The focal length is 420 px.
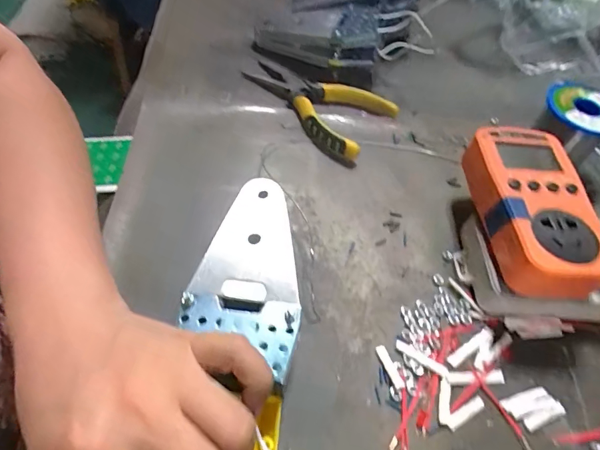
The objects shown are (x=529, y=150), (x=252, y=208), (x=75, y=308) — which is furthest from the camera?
(x=529, y=150)

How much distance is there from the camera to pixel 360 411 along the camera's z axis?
251 millimetres

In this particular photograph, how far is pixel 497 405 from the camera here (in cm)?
26.4

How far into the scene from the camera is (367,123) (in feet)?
1.323

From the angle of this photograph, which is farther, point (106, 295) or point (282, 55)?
point (282, 55)

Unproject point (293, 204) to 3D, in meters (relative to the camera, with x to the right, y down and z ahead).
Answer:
(-0.005, -0.016, 0.332)

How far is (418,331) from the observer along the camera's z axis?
0.936 ft

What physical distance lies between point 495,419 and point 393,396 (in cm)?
6.4

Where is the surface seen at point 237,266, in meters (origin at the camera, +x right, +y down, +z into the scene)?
(-0.039, 0.026, 0.261)

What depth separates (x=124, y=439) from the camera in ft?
0.532

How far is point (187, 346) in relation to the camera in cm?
19.3

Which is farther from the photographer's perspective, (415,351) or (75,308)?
(415,351)

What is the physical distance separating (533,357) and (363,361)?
117mm

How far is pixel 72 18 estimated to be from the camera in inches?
67.27

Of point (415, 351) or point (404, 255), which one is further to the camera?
point (404, 255)

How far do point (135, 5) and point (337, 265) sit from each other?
83.4cm

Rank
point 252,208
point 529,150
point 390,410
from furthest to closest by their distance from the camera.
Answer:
point 529,150 → point 252,208 → point 390,410

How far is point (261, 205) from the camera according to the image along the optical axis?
28.8 cm

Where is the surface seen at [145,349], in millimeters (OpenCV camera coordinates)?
(-71, 57, 190)

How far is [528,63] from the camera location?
1.626 feet

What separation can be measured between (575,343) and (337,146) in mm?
232

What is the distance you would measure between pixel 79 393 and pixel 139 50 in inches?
53.59

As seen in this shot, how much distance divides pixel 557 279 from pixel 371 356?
123 millimetres
